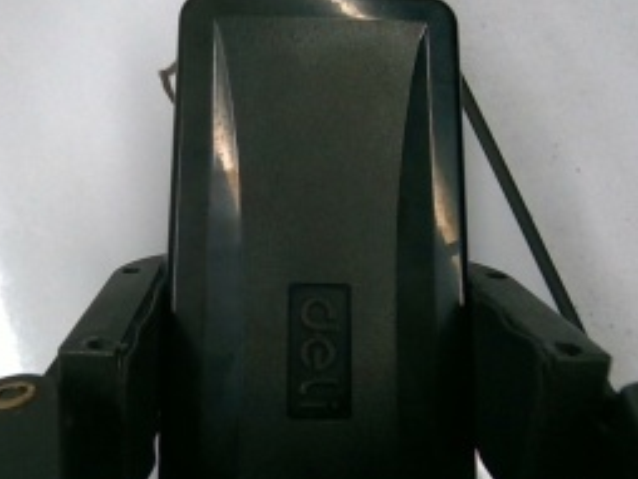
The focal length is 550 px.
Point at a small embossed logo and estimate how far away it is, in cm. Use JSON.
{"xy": [320, 302], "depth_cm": 7.4}
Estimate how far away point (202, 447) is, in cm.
7.2
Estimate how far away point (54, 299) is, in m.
0.11
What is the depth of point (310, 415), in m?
0.07
